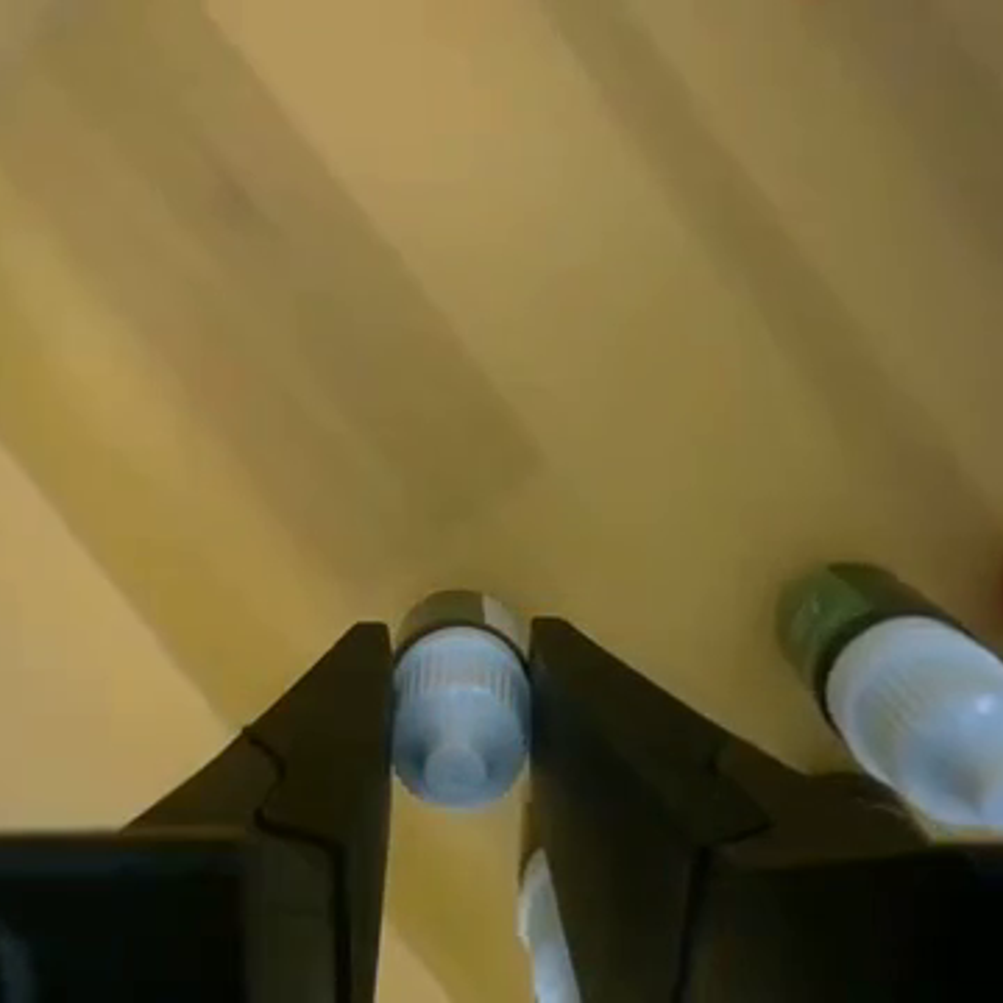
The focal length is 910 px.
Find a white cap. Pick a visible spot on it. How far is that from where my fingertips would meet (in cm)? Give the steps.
Where the fingertips would meet: pixel (469, 667), depth: about 11.0 cm
White cap: pixel (931, 714), depth: about 8.8 cm
Forward = object depth - fingertip depth = 8.8 - 11.0 = -2.2 cm
Right of the fingertips: about 4.4 cm
Down from the fingertips: about 0.1 cm
Total distance = sqrt(forward^2 + right^2 + down^2) = sqrt((-2.2)^2 + 4.4^2 + 0.1^2) = 4.9 cm
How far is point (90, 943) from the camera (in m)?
0.036
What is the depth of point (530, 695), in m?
0.101
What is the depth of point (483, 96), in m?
0.122
